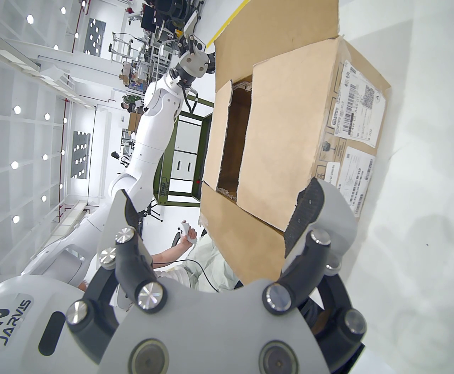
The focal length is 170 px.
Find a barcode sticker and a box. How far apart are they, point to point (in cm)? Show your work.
Barcode sticker: at (358, 112), depth ≈ 20.9 cm
Box: at (275, 134), depth ≈ 23.6 cm
Difference across the image ≈ 10.7 cm
Depth difference = 23.6 − 20.9 = 2.7 cm
Distance = √(difference across the image² + depth difference²) = √(10.7² + 2.7²) = 11.0 cm
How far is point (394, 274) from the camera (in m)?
0.225
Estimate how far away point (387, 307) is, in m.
0.226
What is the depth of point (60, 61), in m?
4.515
